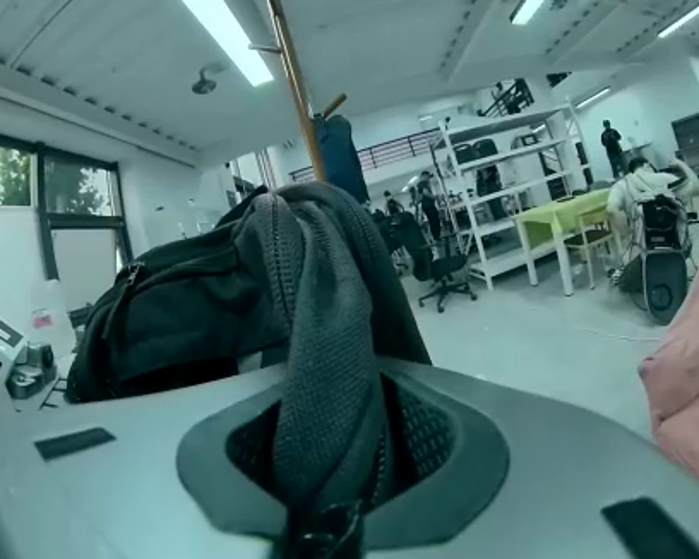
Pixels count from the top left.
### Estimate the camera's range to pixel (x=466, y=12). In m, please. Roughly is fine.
1.6

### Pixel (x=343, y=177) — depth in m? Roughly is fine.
0.4

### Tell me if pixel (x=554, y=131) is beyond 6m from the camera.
No.

